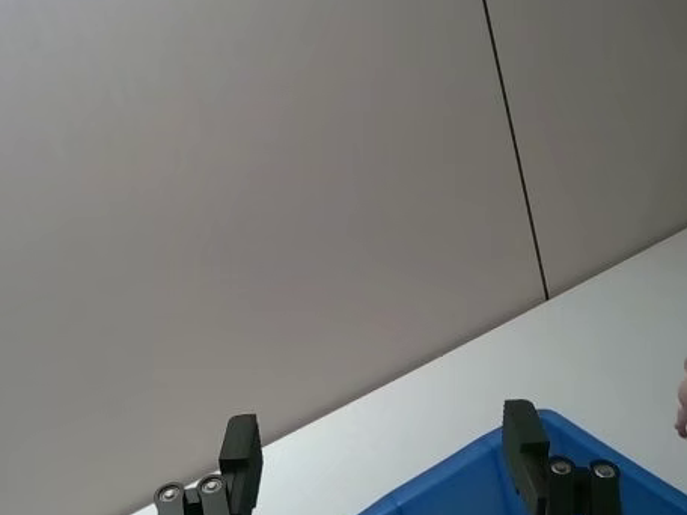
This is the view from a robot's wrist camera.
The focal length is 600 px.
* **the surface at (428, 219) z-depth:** 24 inches
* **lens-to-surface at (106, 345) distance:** 20 inches
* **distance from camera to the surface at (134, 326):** 20 inches
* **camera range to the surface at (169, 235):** 20 inches
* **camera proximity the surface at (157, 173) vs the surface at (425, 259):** the surface at (157, 173)
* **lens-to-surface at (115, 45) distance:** 18 inches
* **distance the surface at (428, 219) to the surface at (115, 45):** 13 inches
